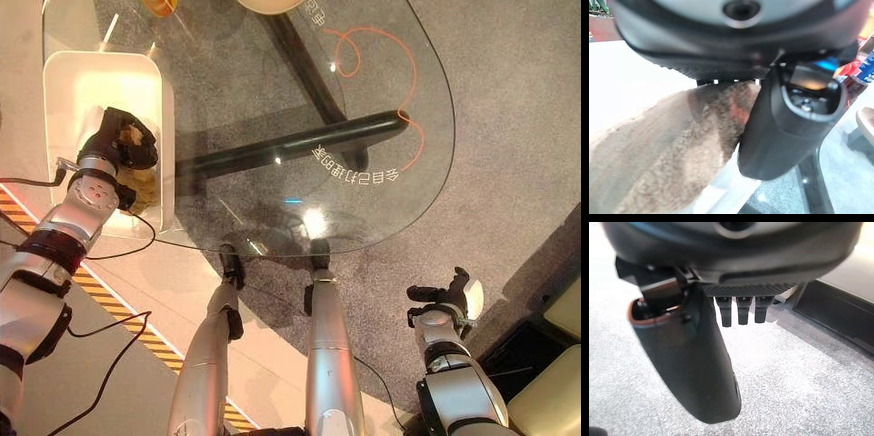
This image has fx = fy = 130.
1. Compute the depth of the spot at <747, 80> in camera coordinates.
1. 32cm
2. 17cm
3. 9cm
3.
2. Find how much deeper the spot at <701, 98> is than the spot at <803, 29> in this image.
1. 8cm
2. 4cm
2.
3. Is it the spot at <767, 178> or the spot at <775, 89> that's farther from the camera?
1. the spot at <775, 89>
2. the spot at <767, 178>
2.
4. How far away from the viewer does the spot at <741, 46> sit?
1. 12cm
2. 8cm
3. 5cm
3.
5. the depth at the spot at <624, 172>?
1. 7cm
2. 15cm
1.
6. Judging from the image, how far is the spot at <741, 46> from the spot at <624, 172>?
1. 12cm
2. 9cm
2.
